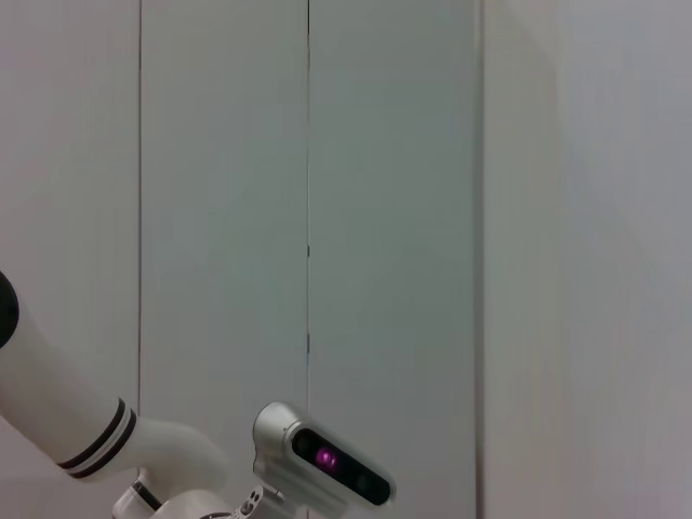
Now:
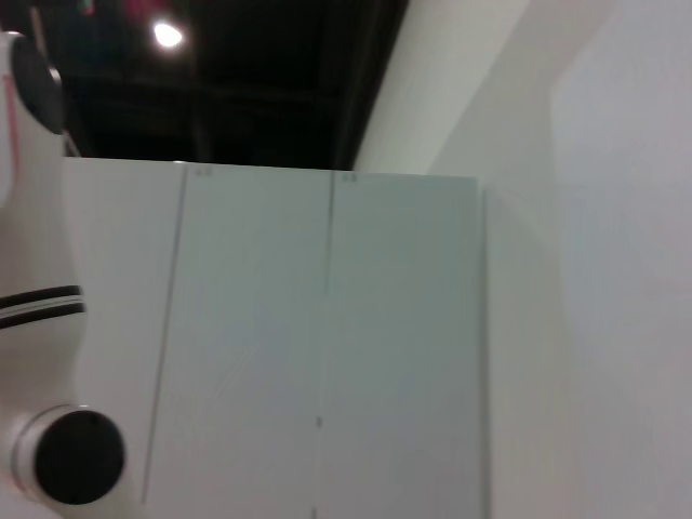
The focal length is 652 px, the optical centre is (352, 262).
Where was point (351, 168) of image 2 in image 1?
out of view
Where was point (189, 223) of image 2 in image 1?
[152, 42]
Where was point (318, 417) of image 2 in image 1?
[305, 248]
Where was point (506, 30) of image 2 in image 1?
out of view
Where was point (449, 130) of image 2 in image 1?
out of view
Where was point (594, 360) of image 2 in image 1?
[588, 179]
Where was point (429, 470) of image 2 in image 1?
[419, 296]
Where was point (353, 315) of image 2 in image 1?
[337, 140]
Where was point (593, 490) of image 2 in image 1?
[578, 313]
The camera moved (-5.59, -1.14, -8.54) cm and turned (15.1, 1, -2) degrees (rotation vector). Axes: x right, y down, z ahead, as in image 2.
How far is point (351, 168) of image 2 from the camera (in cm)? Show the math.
Match in image 1: out of view, so can't triangulate
Estimated depth: about 372.0 cm
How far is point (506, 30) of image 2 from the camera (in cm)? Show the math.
Match in image 1: out of view, so can't triangulate
Estimated depth: about 155.8 cm
